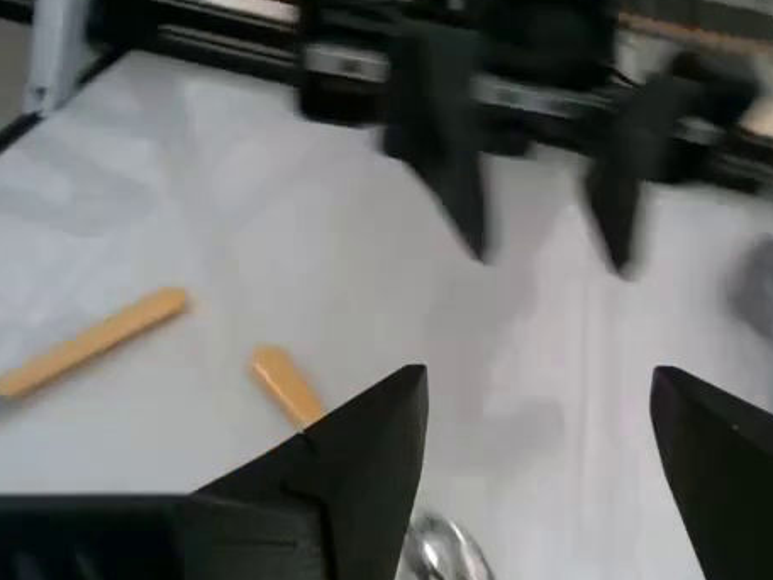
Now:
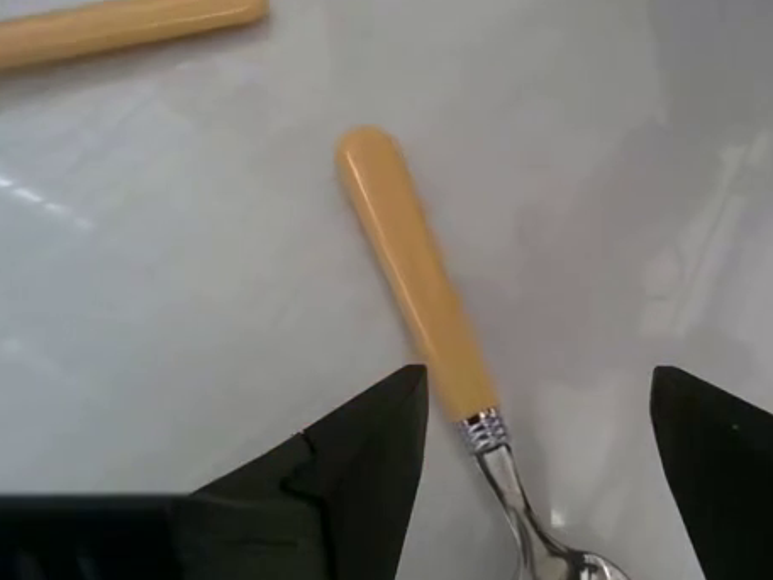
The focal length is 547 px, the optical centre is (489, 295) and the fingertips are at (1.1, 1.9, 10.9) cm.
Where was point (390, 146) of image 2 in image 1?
[279, 350]
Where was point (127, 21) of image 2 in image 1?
[111, 333]
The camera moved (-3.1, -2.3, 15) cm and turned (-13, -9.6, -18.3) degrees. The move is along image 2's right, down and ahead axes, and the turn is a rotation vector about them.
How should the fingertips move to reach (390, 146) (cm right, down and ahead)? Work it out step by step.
In image 1: (279, 350)
Lens distortion: small, but there's too little parallax to triangulate reliably
Estimated depth ~ 15.9 cm
Right of the camera = (x - centre x) * depth / focal length = (390 - 489) * 15.9 / 547 = -2.9 cm
Down from the camera = (y - centre y) * depth / focal length = (146 - 295) * 15.9 / 547 = -4.3 cm
From the fingertips = (right, down, depth) - fingertips = (-2.9, -4.3, 15.9) - (1.1, 1.9, 10.9) = (-4.0, -6.2, 5.0) cm
Between the fingers? no
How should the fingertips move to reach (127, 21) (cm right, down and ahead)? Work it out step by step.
In image 1: (111, 333)
Lens distortion: small
Corrected for the turn = (111, 333) rotated by (13, 9.6, 18.3) degrees = (248, 112)
Shift in x = 248 - 127 = 121 px
Pixels from centre = 248 - 489 = -241 px
Depth = (focal length * move right - pixels from centre * move ahead) / shift = (547 * (-3.1) - (-241) * 15) / 121 = (-1695.7 - (-3615)) / 121 = 1919.3 / 121 = 15.9 cm
Right of the camera ~ -10.7 cm
Down from the camera ~ -8.1 cm
From the fingertips = (right, down, depth) - fingertips = (-10.7, -8.1, 15.9) - (1.1, 1.9, 10.9) = (-11.8, -10.0, 5.0) cm
Between the fingers? no
